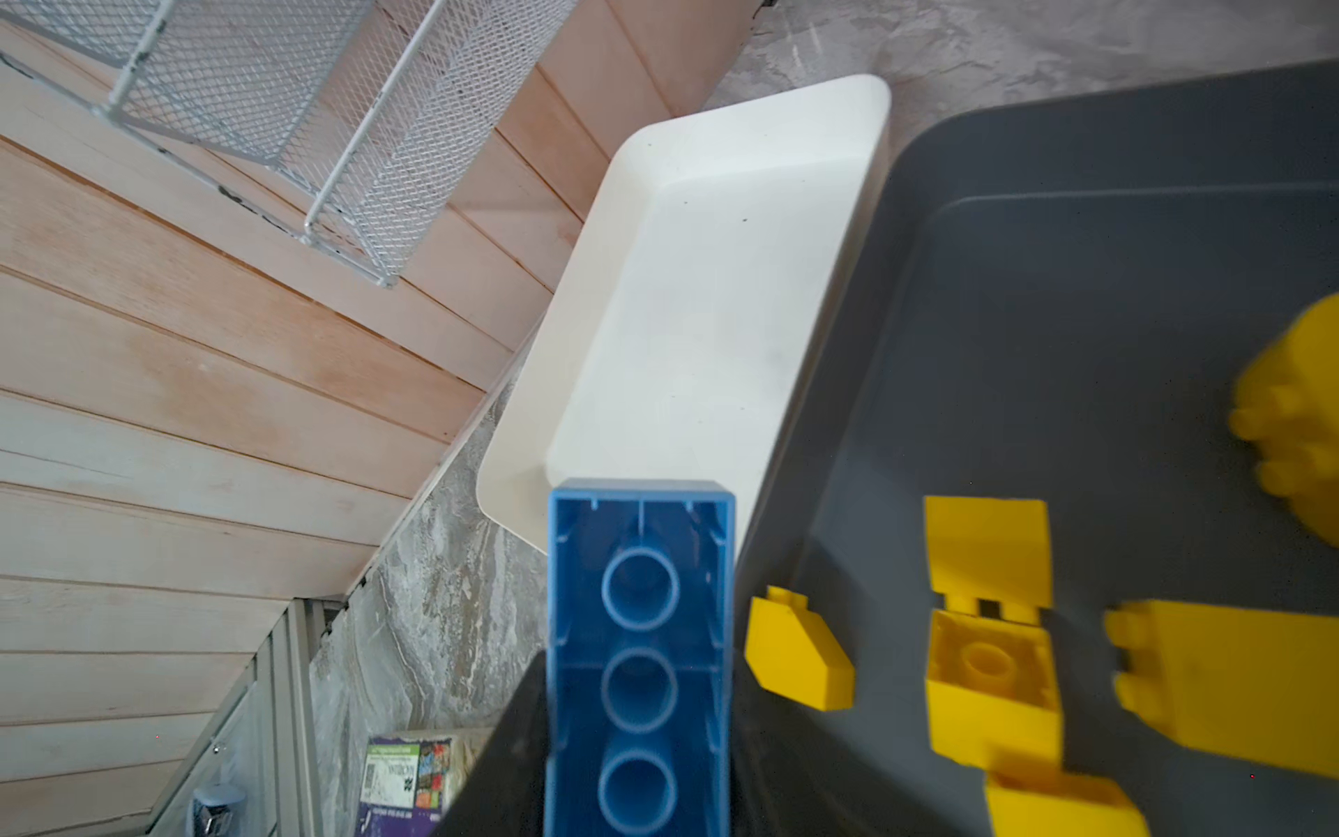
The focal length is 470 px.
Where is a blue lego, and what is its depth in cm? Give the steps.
Pixel: (639, 538)
Opposite edges: (547, 657), (731, 660)
Apparent size = sqrt((731 - 547)^2 + (660 - 657)^2) = 184 px
Physical size ≈ 2.9 cm
Depth = focal length * physical size / apparent size = 470 * 2.9 / 184 = 7.4 cm
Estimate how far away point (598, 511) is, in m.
0.081
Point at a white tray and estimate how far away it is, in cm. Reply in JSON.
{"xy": [736, 199], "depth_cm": 30.7}
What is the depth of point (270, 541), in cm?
43.9
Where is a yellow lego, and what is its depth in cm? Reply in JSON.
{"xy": [802, 667], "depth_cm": 16.7}
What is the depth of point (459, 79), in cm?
23.1
